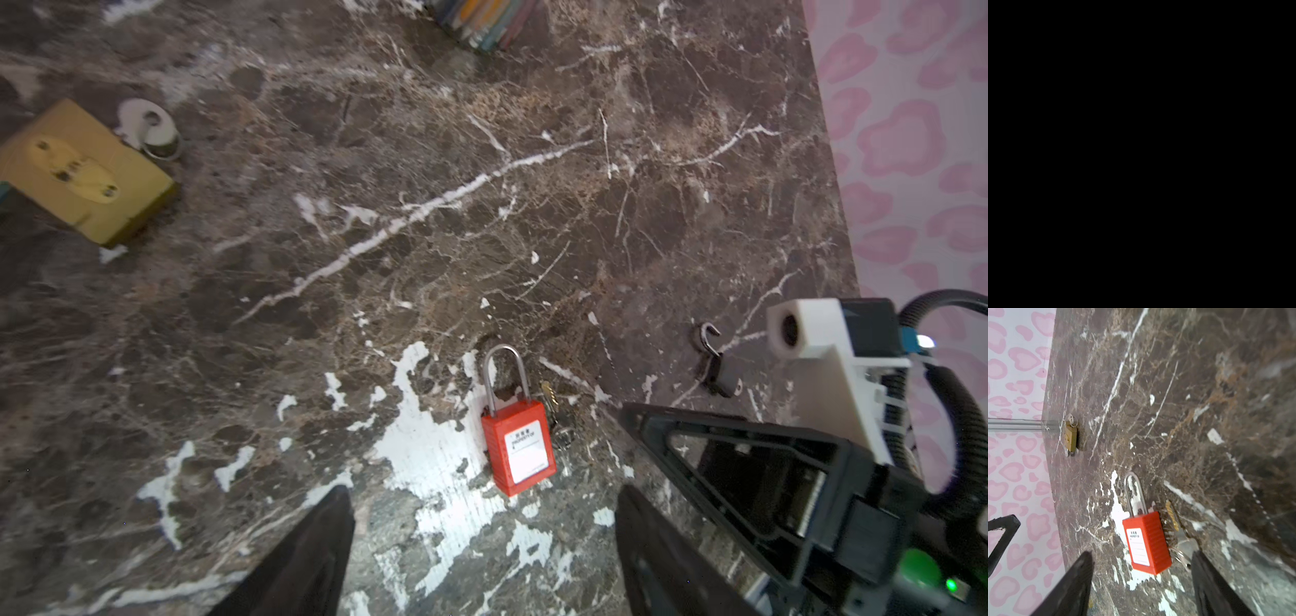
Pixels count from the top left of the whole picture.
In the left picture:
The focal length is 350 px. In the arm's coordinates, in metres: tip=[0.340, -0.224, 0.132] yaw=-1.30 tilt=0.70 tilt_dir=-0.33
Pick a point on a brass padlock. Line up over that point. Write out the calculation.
Brass padlock: pixel (86, 175)
Going straight down, the gripper lands at: (388, 418)
Offset right in the picture ≈ -0.129 m
Offset up in the picture ≈ 0.107 m
Picture right, in the arm's axes = (cos(yaw), sin(yaw)) = (cos(-1.30), sin(-1.30)) = (0.267, -0.964)
Picture up, in the arm's axes = (-sin(yaw), cos(yaw)) = (0.964, 0.267)
Move = offset right × picture right + offset up × picture up = -0.129 × (0.267, -0.964) + 0.107 × (0.964, 0.267) = (0.069, 0.153) m
Goal = tip + move = (0.340, -0.224) + (0.069, 0.153) = (0.409, -0.071) m
Length of the move = √(0.069² + 0.153²) = 0.168 m
Lined up already (within 0.02 m)? 0.168 ≥ 0.02, so no
